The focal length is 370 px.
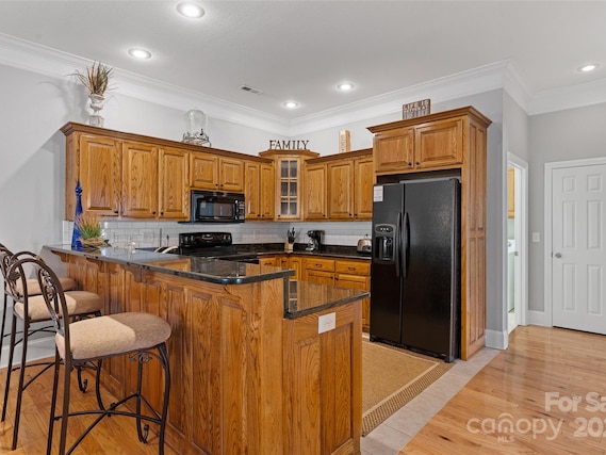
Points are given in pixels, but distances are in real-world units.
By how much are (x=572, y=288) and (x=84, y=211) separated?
5.54m

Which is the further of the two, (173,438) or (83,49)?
(83,49)

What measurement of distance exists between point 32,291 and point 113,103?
2204 millimetres

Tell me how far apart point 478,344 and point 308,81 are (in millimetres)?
3439

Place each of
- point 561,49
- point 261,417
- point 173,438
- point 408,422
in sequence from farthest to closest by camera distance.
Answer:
point 561,49 → point 408,422 → point 173,438 → point 261,417

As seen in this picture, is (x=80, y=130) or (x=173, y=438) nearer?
(x=173, y=438)

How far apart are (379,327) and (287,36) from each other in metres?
3.01

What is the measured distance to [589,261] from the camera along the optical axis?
4313 mm

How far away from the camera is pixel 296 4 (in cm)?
282

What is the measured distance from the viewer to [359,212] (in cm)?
474

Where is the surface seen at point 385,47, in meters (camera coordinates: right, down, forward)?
(0.77, -1.69, 3.44)

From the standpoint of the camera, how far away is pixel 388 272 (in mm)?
3831

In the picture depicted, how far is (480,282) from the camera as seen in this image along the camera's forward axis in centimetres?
378

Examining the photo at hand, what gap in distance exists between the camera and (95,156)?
3.65 metres

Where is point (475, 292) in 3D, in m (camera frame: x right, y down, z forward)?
(1.74, 0.66, 3.66)

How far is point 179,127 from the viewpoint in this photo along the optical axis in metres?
4.69

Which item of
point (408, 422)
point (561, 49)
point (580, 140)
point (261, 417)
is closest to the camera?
point (261, 417)

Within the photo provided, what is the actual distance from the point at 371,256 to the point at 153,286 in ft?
8.84

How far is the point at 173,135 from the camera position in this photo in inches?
182

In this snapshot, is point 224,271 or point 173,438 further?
point 173,438

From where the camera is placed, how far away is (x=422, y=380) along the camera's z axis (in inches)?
120

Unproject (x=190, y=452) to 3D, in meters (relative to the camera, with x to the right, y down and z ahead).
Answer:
(-0.59, 1.17, 1.94)

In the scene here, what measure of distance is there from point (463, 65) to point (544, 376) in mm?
3086
